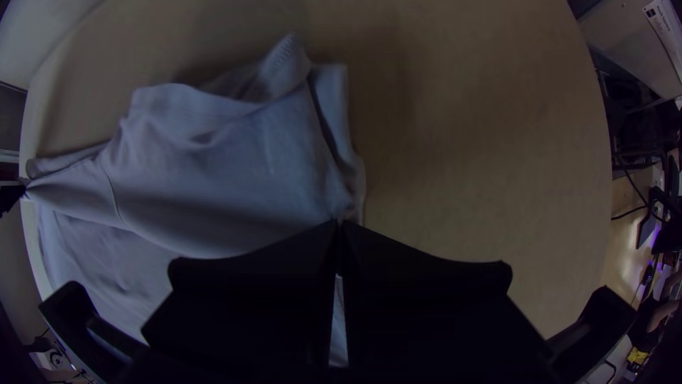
> How far from the camera would you say the spot at pixel (x=184, y=57) is? Round it. Use a full sentence.
The distance between the camera and the spot at pixel (x=184, y=57) comes out to 6 in.
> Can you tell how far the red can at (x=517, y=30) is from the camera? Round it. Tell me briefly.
No red can in view, so I can't say.
> Give a pixel on the t-shirt, and its distance along the optical axis in inches.
(x=227, y=171), 6 in
